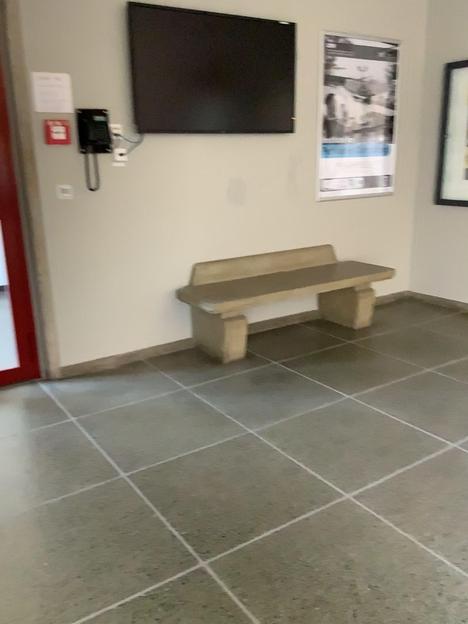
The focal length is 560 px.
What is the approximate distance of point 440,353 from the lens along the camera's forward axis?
3.76m

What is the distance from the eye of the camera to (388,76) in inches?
181

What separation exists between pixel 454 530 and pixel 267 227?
2.71 metres

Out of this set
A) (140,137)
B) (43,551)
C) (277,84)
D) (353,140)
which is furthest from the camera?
(353,140)

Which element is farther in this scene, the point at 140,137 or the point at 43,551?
the point at 140,137

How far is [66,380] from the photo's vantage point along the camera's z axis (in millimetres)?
3521

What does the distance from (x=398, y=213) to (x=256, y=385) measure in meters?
2.42

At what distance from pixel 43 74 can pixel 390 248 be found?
3.15 m

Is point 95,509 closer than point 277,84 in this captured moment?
Yes

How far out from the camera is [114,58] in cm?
336

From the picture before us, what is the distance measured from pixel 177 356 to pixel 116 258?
767 mm

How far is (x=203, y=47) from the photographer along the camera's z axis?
11.9 ft

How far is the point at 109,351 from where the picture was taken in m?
3.78

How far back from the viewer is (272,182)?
13.8ft

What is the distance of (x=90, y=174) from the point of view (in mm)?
3433

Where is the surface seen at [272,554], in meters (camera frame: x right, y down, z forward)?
(0.13, 0.84, 1.95)

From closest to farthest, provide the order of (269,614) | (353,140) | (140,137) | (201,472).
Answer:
(269,614)
(201,472)
(140,137)
(353,140)

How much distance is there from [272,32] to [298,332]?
2.12m

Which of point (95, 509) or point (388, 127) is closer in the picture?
point (95, 509)

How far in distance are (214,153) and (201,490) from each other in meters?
2.41

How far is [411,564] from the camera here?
1.89 m

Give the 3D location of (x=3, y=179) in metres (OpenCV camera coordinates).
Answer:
(-1.29, -0.74, 3.14)

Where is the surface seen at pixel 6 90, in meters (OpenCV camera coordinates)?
(-1.23, -1.20, 3.04)
